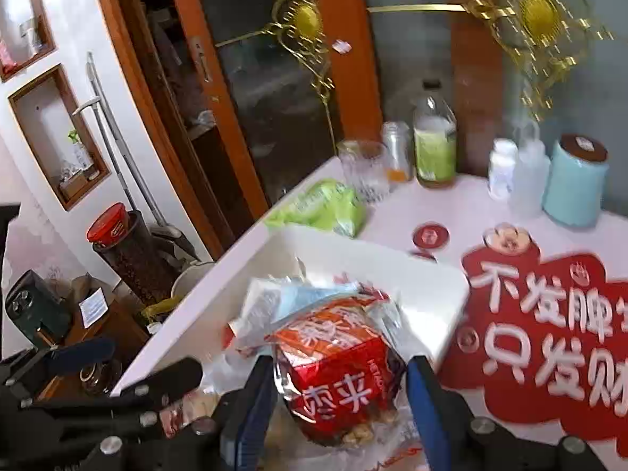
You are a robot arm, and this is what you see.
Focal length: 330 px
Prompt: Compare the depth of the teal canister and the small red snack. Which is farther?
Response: teal canister

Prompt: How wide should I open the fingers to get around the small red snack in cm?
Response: 4.1

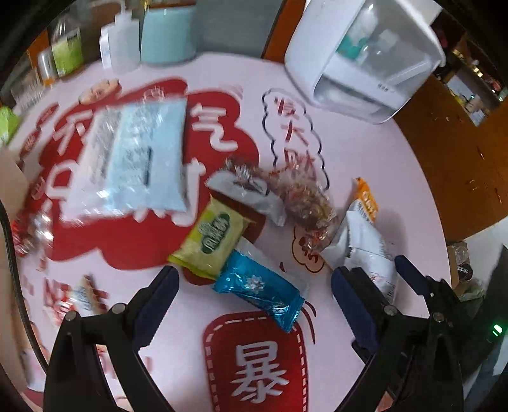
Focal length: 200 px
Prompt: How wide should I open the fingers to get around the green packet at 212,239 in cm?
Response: 3.7

